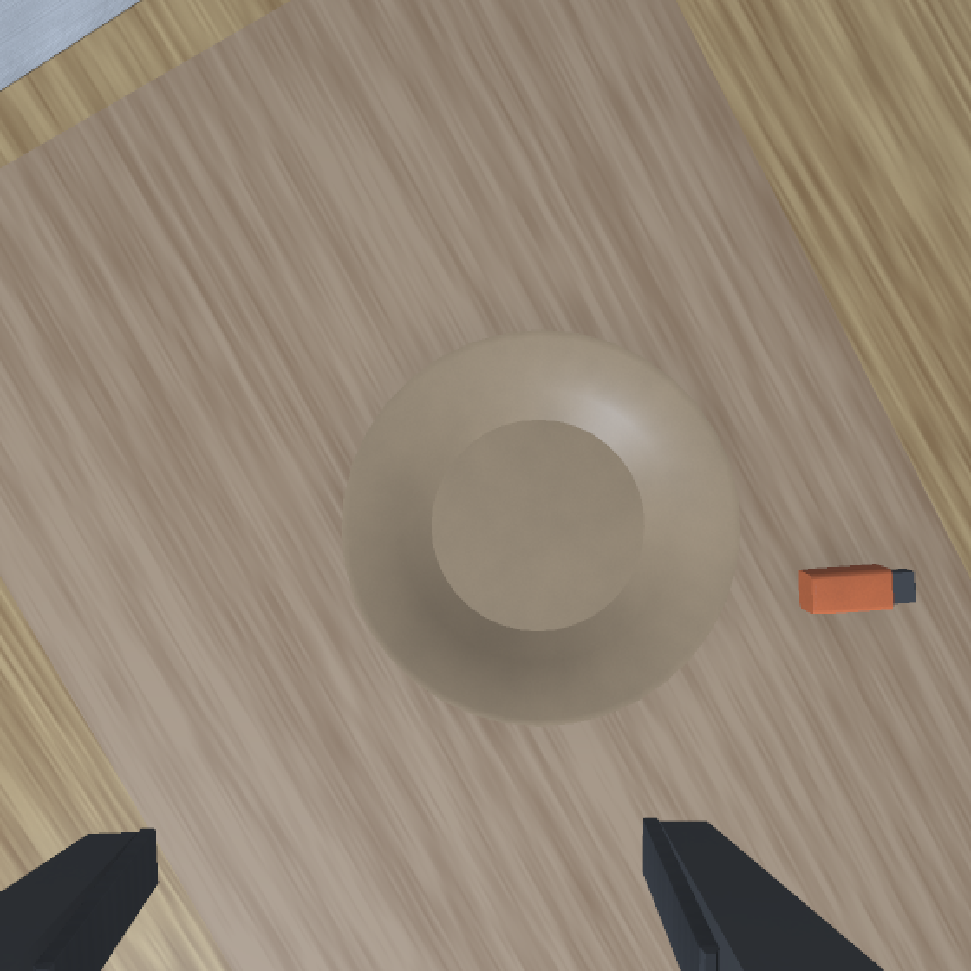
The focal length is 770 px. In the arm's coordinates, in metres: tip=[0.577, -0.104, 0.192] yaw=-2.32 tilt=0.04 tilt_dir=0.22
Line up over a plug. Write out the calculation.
Plug: pixel (855, 588)
Going straight down, the gripper lands at: (462, 569)
Error right in the picture ≈ 0.168 m
Error up in the picture ≈ -0.006 m
Picture right, in the arm's axes = (cos(yaw), sin(yaw)) = (cos(-2.32), sin(-2.32)) = (-0.681, -0.732)
Picture up, in the arm's axes = (-sin(yaw), cos(yaw)) = (0.732, -0.681)
Move = error right · picture right + error up · picture up = 0.168 · (-0.681, -0.732) + (-0.006) · (0.732, -0.681) = (-0.119, -0.119) m
Target = tip + move = (0.577, -0.104) + (-0.119, -0.119) = (0.458, -0.223) m
Length of the move = √((-0.119)² + (-0.119)²) = 0.168 m
Lined up already (within 0.02 m)? 0.168 ≥ 0.02, so no
